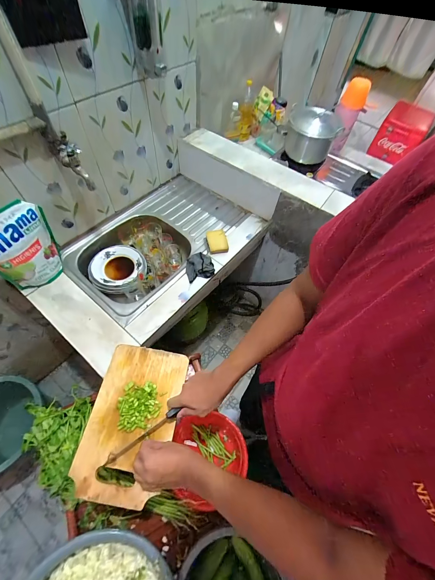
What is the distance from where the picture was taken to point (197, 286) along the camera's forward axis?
0.85m

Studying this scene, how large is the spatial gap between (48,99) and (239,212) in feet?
2.24

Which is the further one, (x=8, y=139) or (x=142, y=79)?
(x=142, y=79)

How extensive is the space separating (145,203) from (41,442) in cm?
87.3

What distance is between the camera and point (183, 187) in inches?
43.80

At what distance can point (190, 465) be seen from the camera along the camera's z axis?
1.364ft

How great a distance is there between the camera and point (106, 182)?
2.934 ft

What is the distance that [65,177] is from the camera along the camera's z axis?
0.77 m

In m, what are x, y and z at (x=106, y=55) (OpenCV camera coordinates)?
(-0.304, -0.640, 0.667)

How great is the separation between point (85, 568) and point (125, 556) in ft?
0.24

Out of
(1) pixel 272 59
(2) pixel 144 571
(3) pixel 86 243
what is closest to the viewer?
(2) pixel 144 571

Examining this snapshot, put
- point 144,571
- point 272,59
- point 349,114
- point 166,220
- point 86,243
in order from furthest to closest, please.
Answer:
point 272,59 → point 349,114 → point 166,220 → point 86,243 → point 144,571

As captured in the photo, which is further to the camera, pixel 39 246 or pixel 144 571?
pixel 39 246

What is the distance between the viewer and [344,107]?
1.24 metres

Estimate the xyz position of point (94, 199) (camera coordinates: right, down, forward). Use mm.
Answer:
(-452, -329, 894)

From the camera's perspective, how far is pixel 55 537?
3.258 feet

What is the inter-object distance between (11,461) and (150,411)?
2.565ft

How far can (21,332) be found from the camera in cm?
100.8

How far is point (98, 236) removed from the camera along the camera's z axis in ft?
3.09

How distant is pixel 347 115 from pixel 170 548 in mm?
1841

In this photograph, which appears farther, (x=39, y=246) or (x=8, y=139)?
(x=39, y=246)

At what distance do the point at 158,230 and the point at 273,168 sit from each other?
51.6 cm

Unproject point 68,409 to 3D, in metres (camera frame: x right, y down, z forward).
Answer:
(-0.402, 0.322, 0.661)
